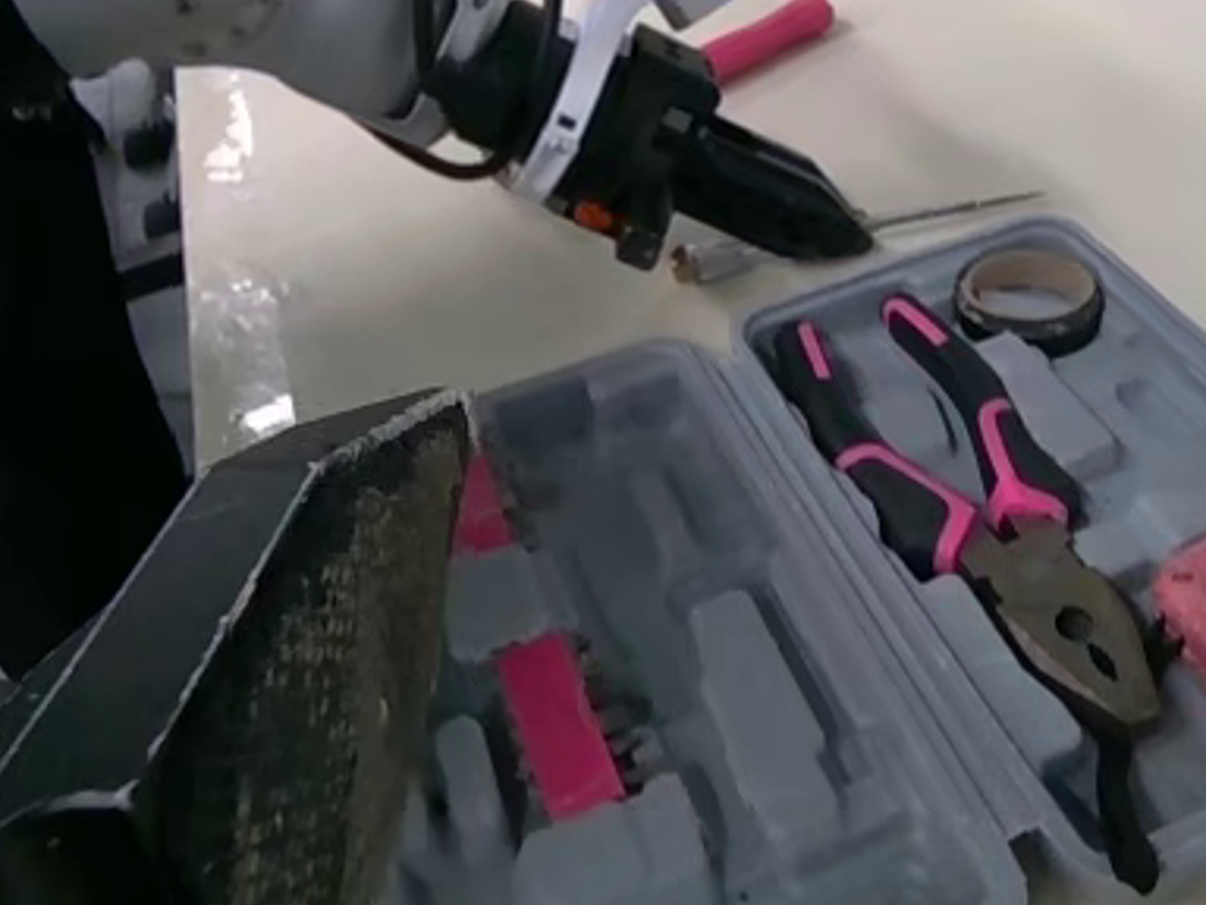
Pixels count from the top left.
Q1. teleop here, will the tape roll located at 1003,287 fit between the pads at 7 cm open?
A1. Yes.

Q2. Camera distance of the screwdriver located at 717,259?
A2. 40.8 cm.

